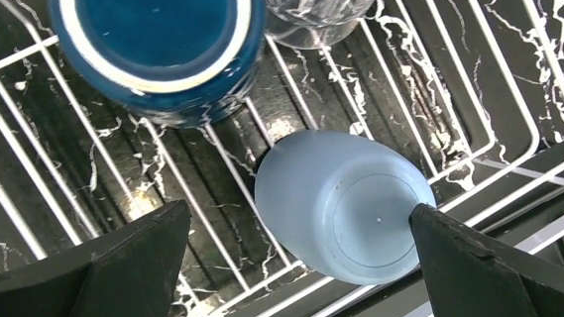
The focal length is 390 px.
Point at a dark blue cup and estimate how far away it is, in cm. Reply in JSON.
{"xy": [159, 10], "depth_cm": 15.2}
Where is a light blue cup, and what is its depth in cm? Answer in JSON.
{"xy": [337, 195], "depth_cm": 14.7}
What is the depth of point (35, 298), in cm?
6.5
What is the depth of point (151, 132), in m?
0.255
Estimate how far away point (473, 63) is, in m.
0.286
